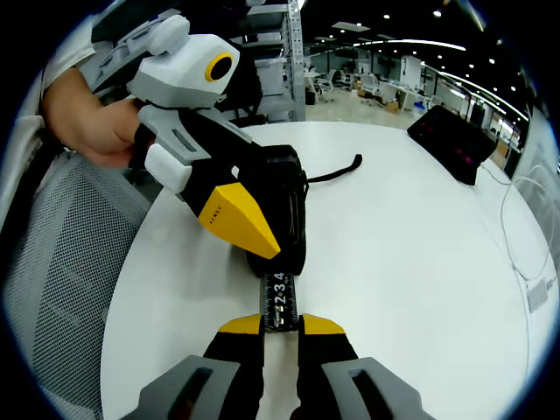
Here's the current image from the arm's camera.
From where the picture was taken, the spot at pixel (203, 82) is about 10 cm away.
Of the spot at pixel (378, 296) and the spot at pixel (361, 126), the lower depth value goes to the spot at pixel (378, 296).
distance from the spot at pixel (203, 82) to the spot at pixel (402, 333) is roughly 25 cm
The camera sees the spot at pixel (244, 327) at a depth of 8 cm.
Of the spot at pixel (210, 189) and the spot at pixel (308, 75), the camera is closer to the spot at pixel (210, 189).
